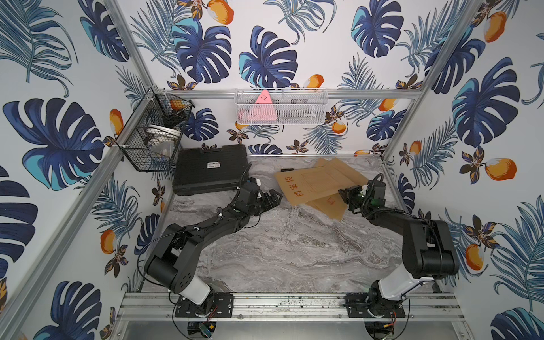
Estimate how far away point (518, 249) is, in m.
0.569
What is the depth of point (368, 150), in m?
1.264
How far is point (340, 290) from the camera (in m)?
0.798
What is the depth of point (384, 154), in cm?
124.4
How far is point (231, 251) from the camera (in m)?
0.892
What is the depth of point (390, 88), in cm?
95.3
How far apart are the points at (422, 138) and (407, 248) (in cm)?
67.5
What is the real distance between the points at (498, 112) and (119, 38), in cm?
127.8
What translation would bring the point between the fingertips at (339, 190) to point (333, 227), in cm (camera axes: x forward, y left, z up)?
-0.5, 3.0, -16.8
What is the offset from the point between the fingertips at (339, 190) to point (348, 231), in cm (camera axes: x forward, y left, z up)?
-2.1, -3.6, -18.3
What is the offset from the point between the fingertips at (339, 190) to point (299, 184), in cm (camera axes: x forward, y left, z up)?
5.4, 17.9, 2.6
